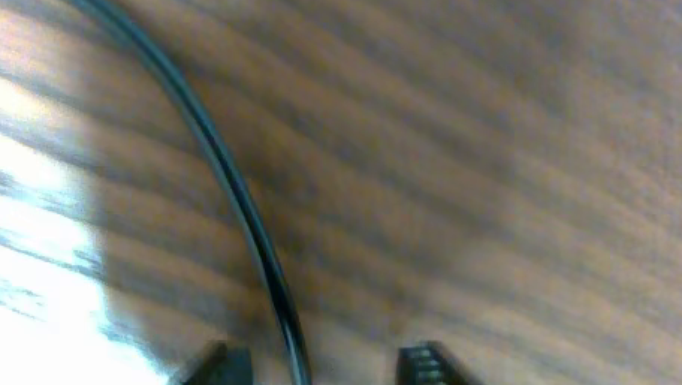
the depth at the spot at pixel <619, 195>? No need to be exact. It's 4 inches away.
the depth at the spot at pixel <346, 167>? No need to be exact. It's 4 inches away.
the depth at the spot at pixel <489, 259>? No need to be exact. It's 4 inches away.
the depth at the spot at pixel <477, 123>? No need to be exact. It's 4 inches away.
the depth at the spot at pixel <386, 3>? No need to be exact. It's 3 inches away.
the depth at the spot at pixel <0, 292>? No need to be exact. It's 3 inches away.
